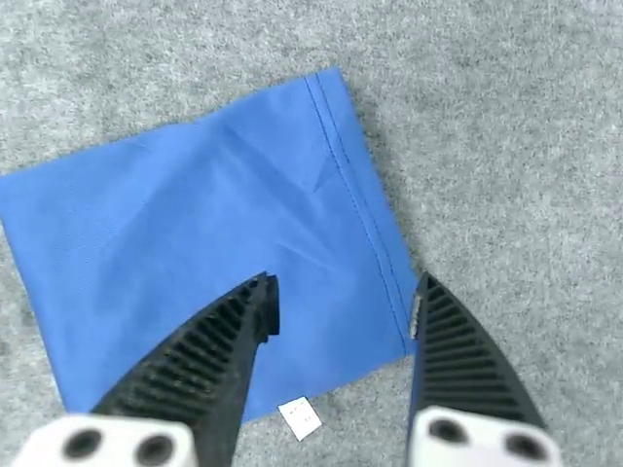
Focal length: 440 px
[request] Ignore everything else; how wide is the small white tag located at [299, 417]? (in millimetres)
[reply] 15 mm
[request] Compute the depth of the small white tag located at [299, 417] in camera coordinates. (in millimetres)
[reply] 220 mm
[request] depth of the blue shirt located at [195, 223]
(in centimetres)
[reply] 21.4 cm
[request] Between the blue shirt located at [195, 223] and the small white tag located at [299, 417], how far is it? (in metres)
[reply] 0.109 m
